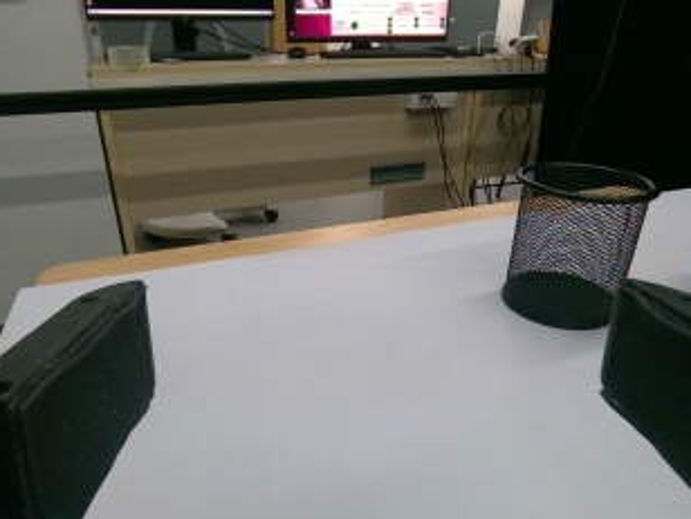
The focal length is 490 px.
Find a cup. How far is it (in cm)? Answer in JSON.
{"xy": [582, 207], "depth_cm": 30.4}
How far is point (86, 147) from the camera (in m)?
1.277
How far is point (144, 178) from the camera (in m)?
1.407
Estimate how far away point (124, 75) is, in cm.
124.0
